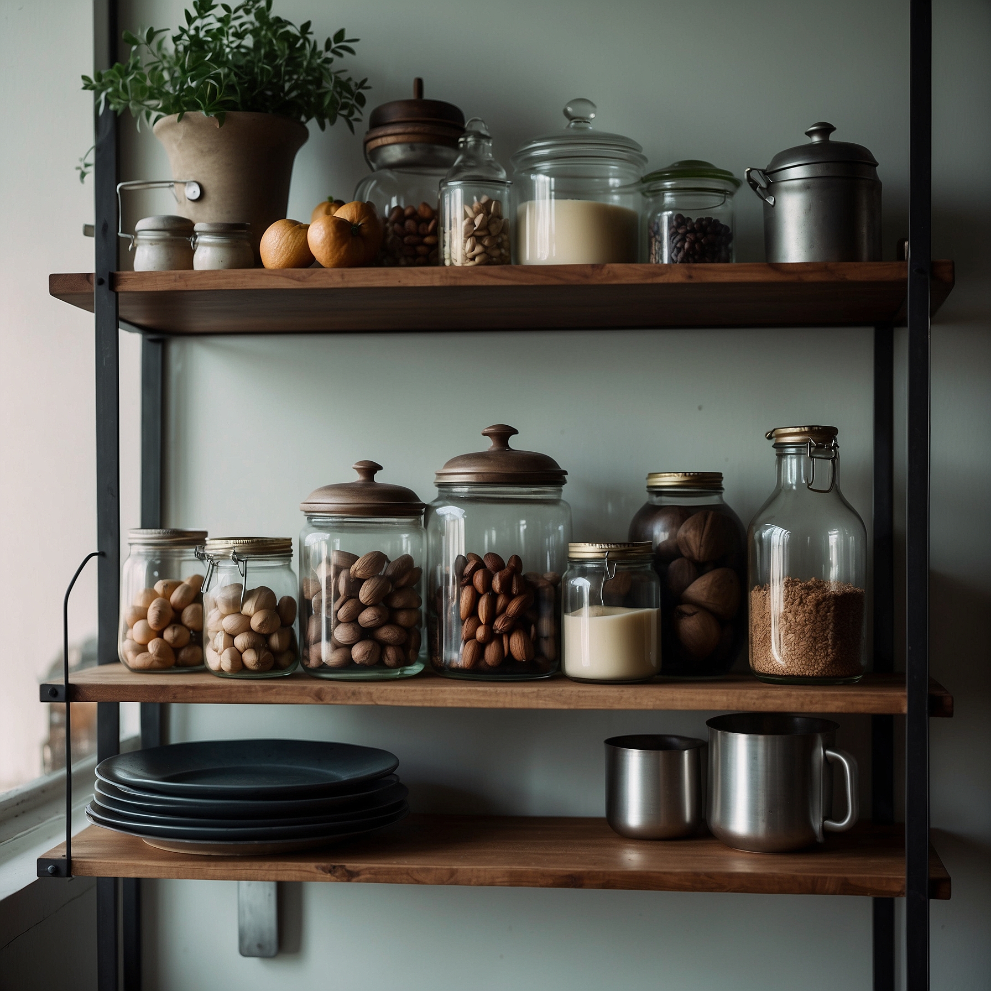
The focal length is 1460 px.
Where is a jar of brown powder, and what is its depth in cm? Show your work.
Pixel: (808, 567)
Edges: (806, 426), (808, 682)
Apparent size = √((808 − 806)² + (682 − 426)²) = 256 px
Physical size ≈ 22.2 cm
Depth = focal length × physical size ÷ apparent size = 1460 × 22.2 ÷ 256 = 126.6 cm
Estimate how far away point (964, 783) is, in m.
1.386
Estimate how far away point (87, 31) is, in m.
1.466
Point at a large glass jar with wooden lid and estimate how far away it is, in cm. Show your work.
Pixel: (497, 562)
Edges: (490, 679), (504, 423)
Apparent size = √((504 − 490)² + (679 − 423)²) = 256 px
Physical size ≈ 22.5 cm
Depth = focal length × physical size ÷ apparent size = 1460 × 22.5 ÷ 256 = 128.3 cm
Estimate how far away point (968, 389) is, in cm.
138.9
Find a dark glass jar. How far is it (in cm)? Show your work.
Pixel: (695, 571)
Edges: (681, 471), (709, 676)
Apparent size = √((709 − 681)² + (676 − 471)²) = 207 px
Physical size ≈ 18.2 cm
Depth = focal length × physical size ÷ apparent size = 1460 × 18.2 ÷ 207 = 128.4 cm
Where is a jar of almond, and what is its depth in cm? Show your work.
Pixel: (363, 580)
Edges: (361, 679), (363, 461)
Apparent size = √((363 − 361)² + (679 − 461)²) = 218 px
Physical size ≈ 19.2 cm
Depth = focal length × physical size ÷ apparent size = 1460 × 19.2 ÷ 218 = 128.6 cm
